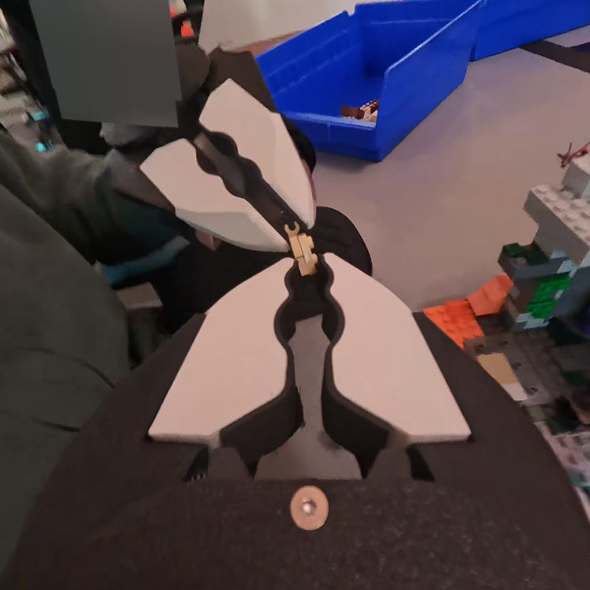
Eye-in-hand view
Q1. The point at x=380, y=337 — depth in inches? Return JSON.
A1. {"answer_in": 3.4}

Q2. What's the range from the camera to the point at x=391, y=84 in inches? Return JSON.
A2. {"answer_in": 12.3}

Q3. Where along the depth axis is the point at x=539, y=191, counting from the camera in inches? Return JSON.
A3. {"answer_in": 6.3}

Q4. The point at x=391, y=84 is how far from the point at x=98, y=524 in inches? Return JSON.
A4. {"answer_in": 15.0}

Q5. checking depth order, the point at x=19, y=450 or the point at x=98, y=524 nearer the camera? Return JSON.
A5. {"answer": "point at x=98, y=524"}

Q6. Would you say the point at x=275, y=82 lies more than 10 inches from where the camera is? Return JSON.
A6. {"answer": true}

Q7. What's the z-distance of the point at x=493, y=205 from the camera in inches? Return JSON.
A7. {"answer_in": 11.7}

